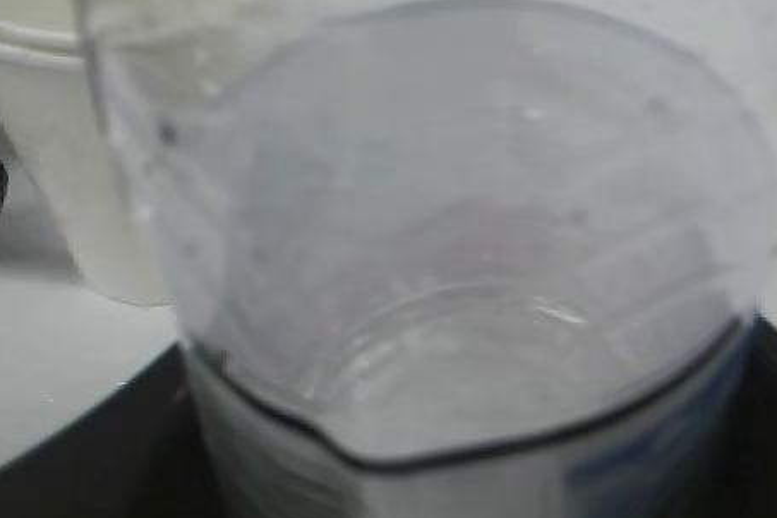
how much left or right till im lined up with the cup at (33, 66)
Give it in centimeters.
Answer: Left 9.5 cm.
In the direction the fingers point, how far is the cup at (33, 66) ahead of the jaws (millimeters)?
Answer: 80 mm.
